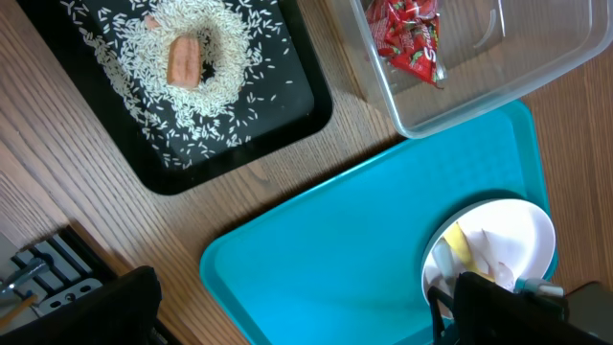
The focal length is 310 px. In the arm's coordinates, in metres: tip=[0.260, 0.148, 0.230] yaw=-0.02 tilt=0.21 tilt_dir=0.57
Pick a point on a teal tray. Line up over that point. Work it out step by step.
Teal tray: pixel (311, 273)
Where the gripper would land: (267, 129)
Gap right in the picture ≈ 0.049 m
Gap up in the picture ≈ -0.181 m
Picture right, in the arm's axes = (cos(yaw), sin(yaw)) = (cos(-0.02), sin(-0.02)) = (1.000, -0.020)
Picture up, in the arm's axes = (-sin(yaw), cos(yaw)) = (0.020, 1.000)
Move = gap right × picture right + gap up × picture up = 0.049 × (1.000, -0.020) + (-0.181) × (0.020, 1.000) = (0.045, -0.182) m
New position = tip + move = (0.260, 0.148) + (0.045, -0.182) = (0.305, -0.034) m
Length of the move = √(0.045² + (-0.182)²) = 0.187 m
Lined up already (within 0.02 m)? 0.187 ≥ 0.02, so no
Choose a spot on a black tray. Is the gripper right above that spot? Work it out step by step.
Black tray: pixel (288, 123)
Where the gripper would land: (267, 129)
Gap right in the picture ≈ 0.022 m
Gap up in the picture ≈ 0.006 m
Picture right, in the arm's axes = (cos(yaw), sin(yaw)) = (cos(-0.02), sin(-0.02)) = (1.000, -0.020)
Picture up, in the arm's axes = (-sin(yaw), cos(yaw)) = (0.020, 1.000)
Move = gap right × picture right + gap up × picture up = 0.022 × (1.000, -0.020) + 0.006 × (0.020, 1.000) = (0.022, 0.006) m
New position = tip + move = (0.260, 0.148) + (0.022, 0.006) = (0.282, 0.154) m
Length of the move = √(0.022² + 0.006²) = 0.023 m
Lined up (within 0.02 m)? 0.023 ≥ 0.02, so no
